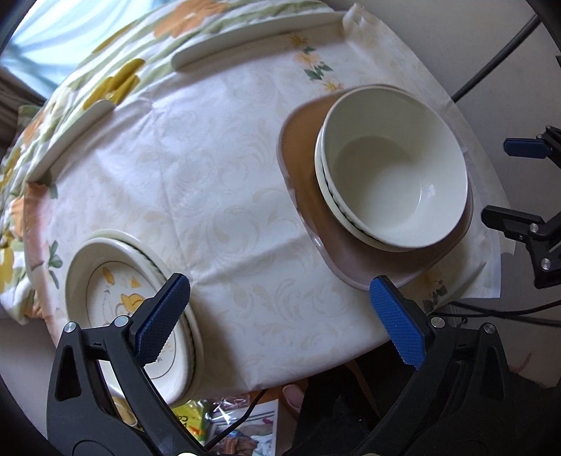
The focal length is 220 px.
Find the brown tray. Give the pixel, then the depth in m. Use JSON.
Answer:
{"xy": [309, 196], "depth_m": 0.134}

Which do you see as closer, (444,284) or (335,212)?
(335,212)

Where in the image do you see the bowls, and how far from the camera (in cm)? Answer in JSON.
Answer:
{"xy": [396, 182], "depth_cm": 15.9}

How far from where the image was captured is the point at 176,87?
212 mm

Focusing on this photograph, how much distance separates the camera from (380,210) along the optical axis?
0.159 metres

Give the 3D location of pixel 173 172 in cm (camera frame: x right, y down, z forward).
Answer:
(-11.0, -4.4, 19.8)

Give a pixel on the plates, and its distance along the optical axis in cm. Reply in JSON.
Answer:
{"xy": [105, 280], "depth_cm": 16.2}

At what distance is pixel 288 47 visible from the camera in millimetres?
222

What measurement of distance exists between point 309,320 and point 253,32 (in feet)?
1.107

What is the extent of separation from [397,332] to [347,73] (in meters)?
0.271

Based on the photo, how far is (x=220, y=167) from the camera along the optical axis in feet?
0.651

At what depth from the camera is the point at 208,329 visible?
17.2 cm

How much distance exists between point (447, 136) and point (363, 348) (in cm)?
19.9

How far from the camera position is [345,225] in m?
0.123

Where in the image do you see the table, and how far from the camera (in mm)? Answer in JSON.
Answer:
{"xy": [217, 196], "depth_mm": 194}

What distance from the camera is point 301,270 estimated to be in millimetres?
181

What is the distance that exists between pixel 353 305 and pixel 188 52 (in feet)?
1.110

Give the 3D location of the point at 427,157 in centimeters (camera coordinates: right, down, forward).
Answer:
(12.0, -4.8, 14.3)

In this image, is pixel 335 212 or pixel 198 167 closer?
pixel 335 212

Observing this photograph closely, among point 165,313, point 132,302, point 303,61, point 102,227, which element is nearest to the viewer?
point 165,313

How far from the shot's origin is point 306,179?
5.33 inches
